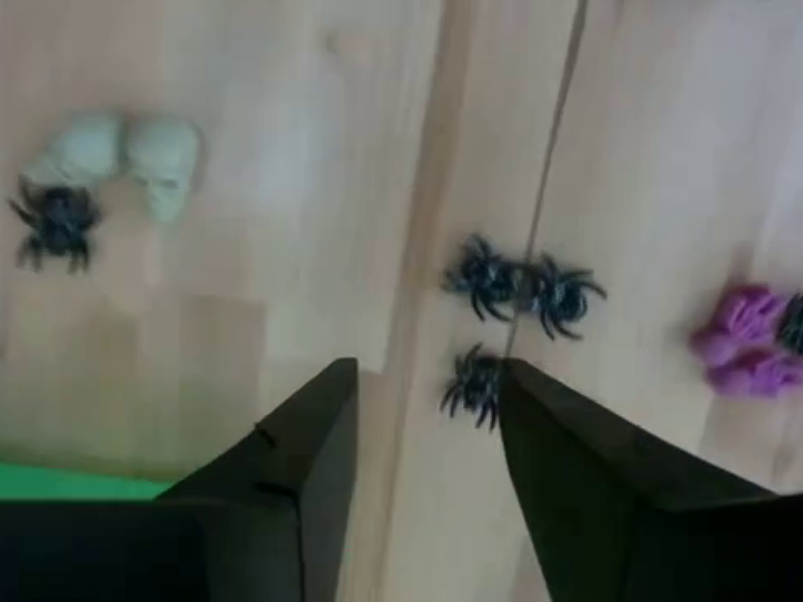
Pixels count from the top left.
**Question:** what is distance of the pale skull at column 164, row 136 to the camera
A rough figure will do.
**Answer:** I'd estimate 16 cm.

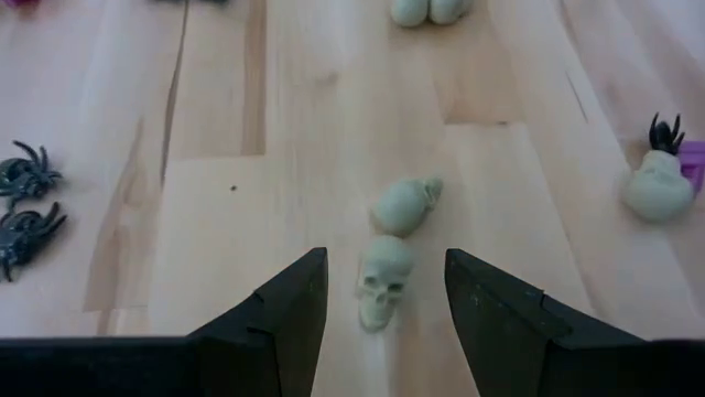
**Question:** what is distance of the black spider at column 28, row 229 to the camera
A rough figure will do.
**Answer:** I'd estimate 14 cm.

